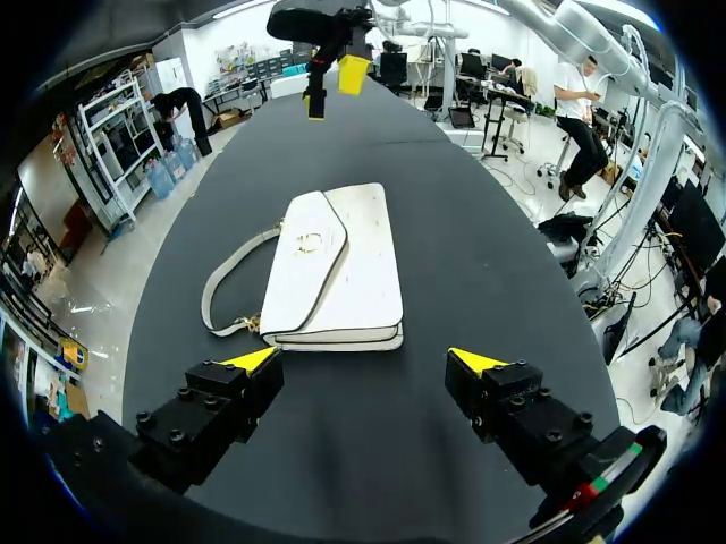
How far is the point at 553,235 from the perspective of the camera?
864mm

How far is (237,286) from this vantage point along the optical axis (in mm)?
300

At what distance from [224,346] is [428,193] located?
388 millimetres

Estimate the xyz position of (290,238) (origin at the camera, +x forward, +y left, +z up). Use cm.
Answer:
(27.0, 8.4, 3.7)

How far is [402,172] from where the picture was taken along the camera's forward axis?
43.6 cm

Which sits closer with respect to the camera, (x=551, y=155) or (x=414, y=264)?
(x=414, y=264)

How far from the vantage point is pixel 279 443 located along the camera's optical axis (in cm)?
18.1

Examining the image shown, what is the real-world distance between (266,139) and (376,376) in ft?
2.456

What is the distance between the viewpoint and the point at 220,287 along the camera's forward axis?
0.301 metres

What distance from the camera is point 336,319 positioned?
0.672 feet

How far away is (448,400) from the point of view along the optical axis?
0.652ft

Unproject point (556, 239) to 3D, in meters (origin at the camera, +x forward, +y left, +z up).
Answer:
(0.856, -0.913, 0.143)

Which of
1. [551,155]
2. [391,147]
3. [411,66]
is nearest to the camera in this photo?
[391,147]

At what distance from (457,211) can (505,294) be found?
16.0 centimetres

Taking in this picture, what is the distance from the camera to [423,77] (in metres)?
3.539

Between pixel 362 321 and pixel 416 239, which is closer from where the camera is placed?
pixel 362 321

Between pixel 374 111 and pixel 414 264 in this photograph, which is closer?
pixel 414 264

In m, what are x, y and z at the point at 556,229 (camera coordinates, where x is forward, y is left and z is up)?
(0.845, -0.907, 0.190)

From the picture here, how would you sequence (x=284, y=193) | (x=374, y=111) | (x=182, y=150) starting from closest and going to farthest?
(x=284, y=193) < (x=374, y=111) < (x=182, y=150)

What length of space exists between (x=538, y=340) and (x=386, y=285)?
0.200m

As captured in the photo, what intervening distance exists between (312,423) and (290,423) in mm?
22

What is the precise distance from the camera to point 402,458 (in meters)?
0.169

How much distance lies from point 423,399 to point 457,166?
44.7 cm
